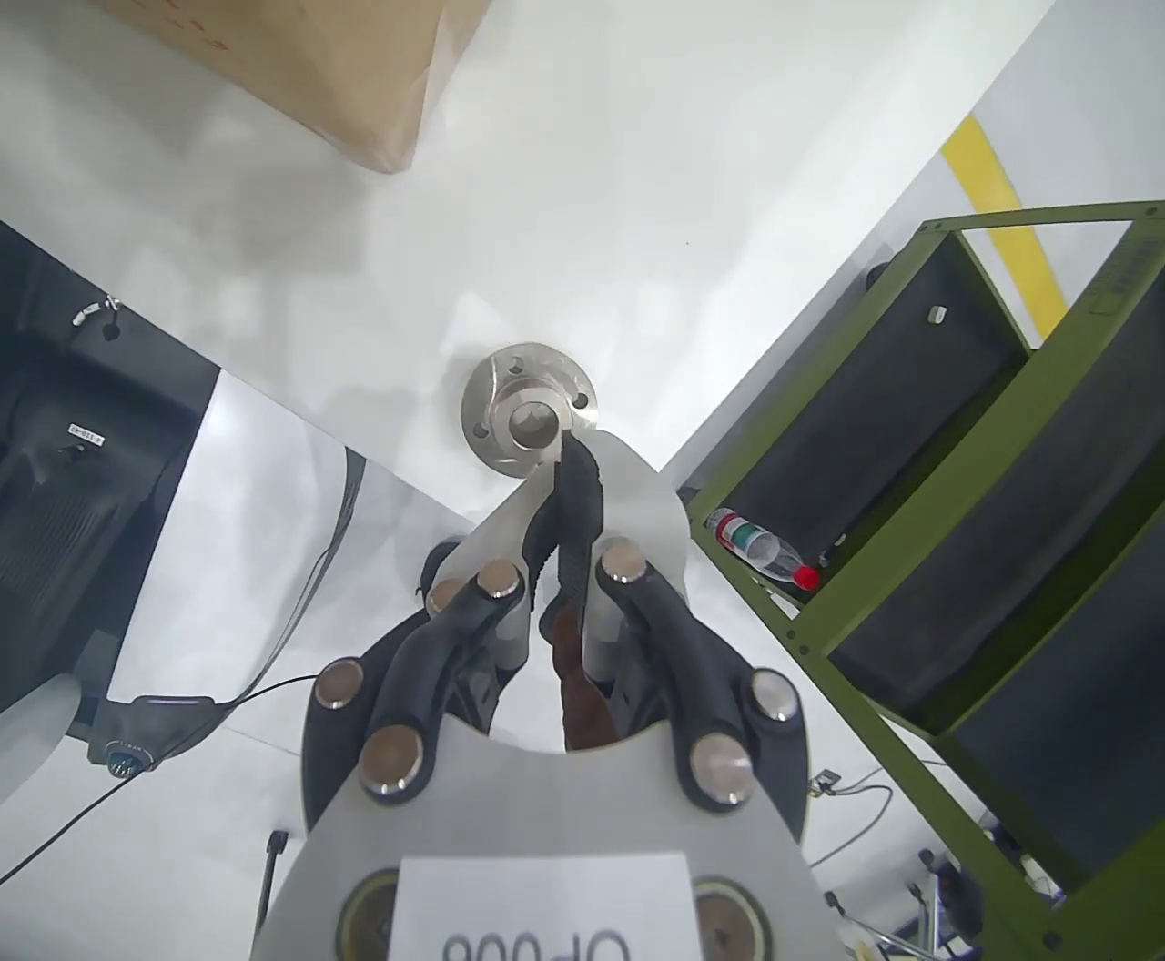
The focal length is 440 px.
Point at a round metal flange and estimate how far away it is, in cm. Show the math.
Location: (523, 395)
Edge pixels: (472, 449), (573, 362)
Size in pixels = √((573 - 472)² + (449 - 362)²) = 133 px
Physical size ≈ 5.5 cm
Depth = focal length × physical size / size in pixels = 440 × 5.5 / 133 = 18.2 cm
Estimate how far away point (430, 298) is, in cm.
16.8
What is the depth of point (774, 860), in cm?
4.9
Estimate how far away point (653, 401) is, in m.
0.194
